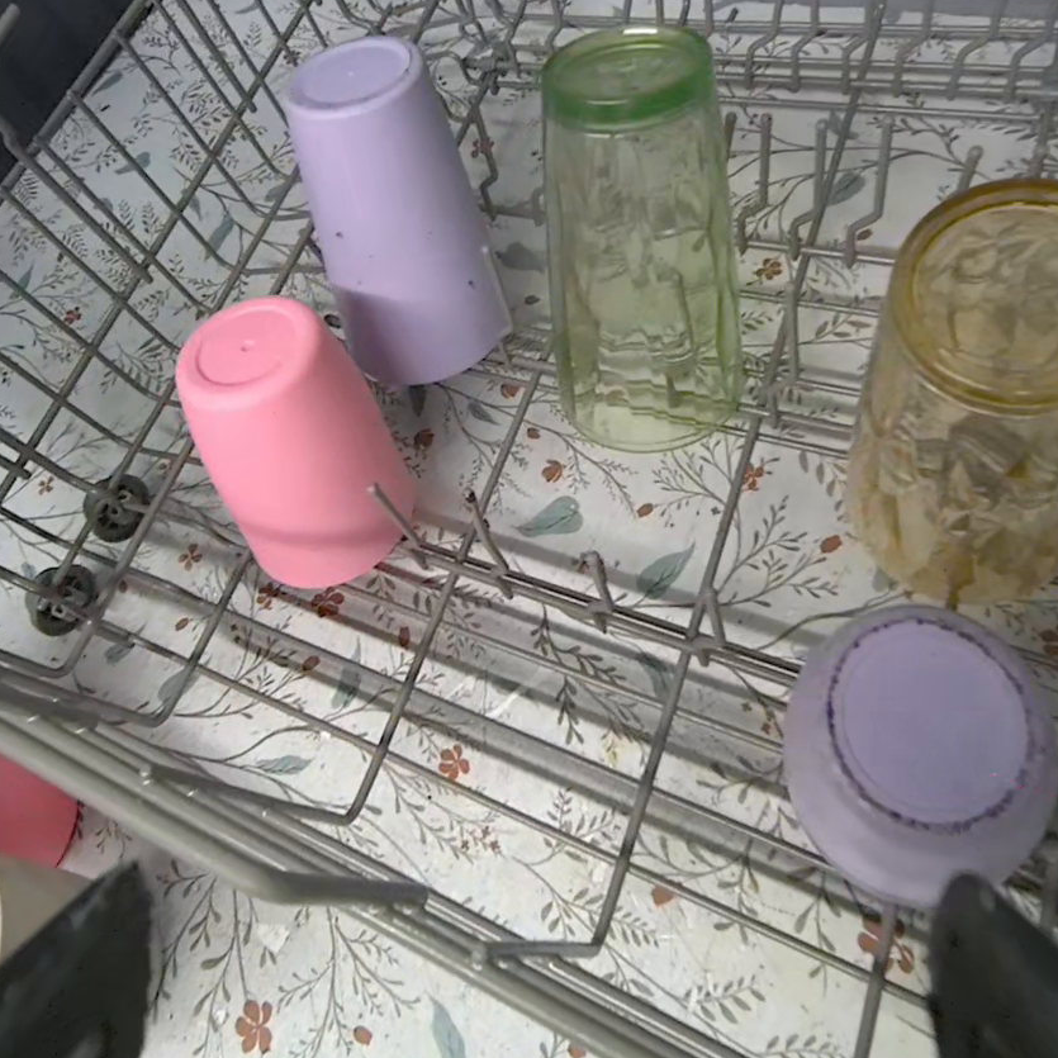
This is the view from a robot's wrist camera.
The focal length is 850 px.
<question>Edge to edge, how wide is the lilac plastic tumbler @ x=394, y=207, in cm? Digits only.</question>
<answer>7.0</answer>
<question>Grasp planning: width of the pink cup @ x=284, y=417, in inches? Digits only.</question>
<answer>2.7</answer>
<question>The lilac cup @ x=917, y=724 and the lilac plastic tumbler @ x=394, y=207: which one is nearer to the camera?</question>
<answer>lilac cup</answer>
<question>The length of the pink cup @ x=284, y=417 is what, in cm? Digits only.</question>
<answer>11.6</answer>
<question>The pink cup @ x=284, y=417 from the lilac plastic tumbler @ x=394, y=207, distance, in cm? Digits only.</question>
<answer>9.5</answer>
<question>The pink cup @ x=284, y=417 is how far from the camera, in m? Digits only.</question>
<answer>0.313</answer>
